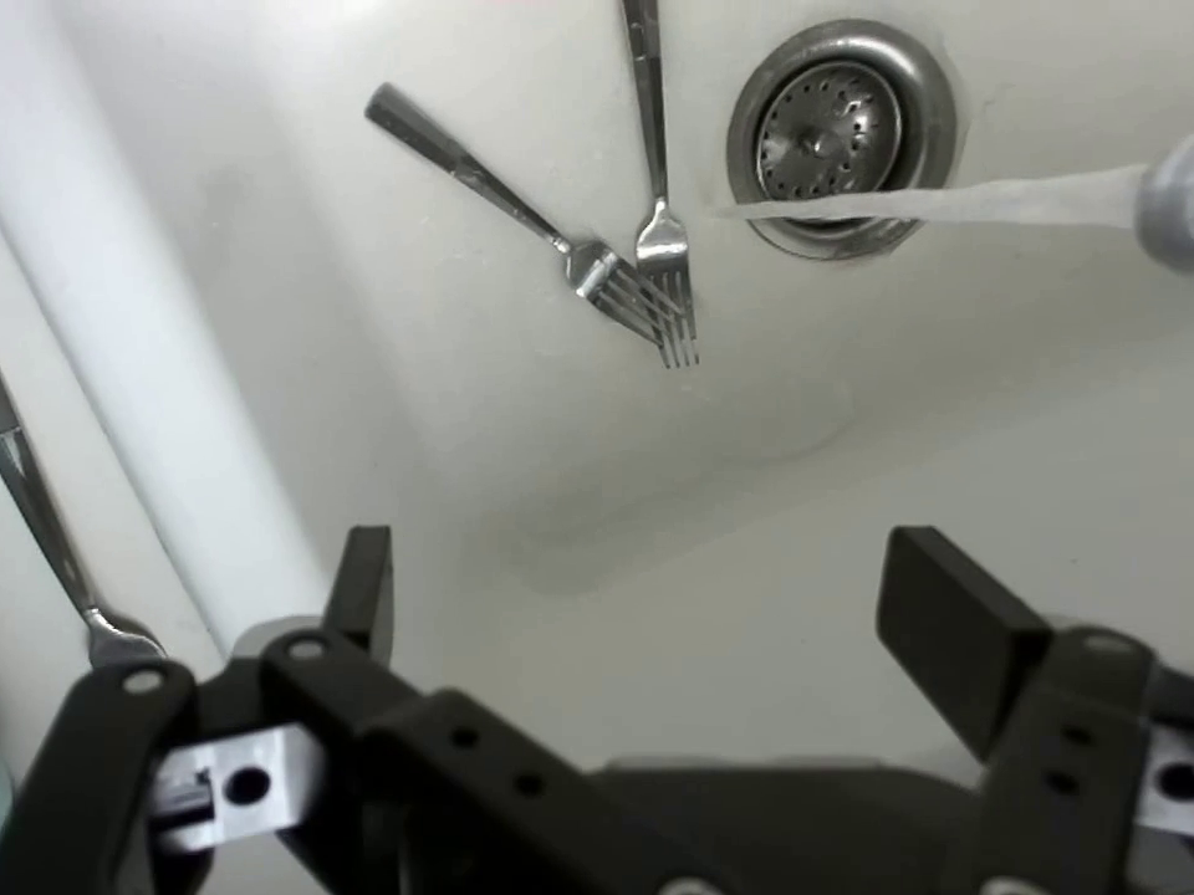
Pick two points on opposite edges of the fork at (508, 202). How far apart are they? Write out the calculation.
True size ≈ 18.7 cm
Endpoints: (374, 95), (668, 331)
Apparent size = √((668 - 374)² + (331 - 95)²) = 377 px
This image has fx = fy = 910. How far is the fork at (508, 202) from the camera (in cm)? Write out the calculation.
Depth = focal length · true size / apparent size = 910 · 18.7 / 377 = 45.1 cm
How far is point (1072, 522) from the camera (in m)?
0.41
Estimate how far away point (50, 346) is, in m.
0.30
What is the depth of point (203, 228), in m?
0.40
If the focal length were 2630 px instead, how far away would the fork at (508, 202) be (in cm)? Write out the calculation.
Depth = focal length · true size / apparent size = 2630 · 18.7 / 377 = 130.5 cm
